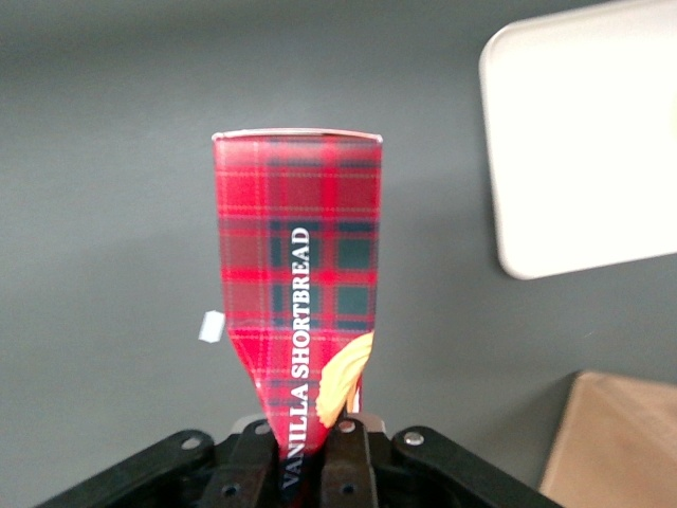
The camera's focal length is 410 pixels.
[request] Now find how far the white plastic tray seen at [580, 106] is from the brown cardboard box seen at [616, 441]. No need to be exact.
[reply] approximately 14 inches
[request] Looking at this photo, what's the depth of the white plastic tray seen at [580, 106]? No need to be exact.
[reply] approximately 17 inches
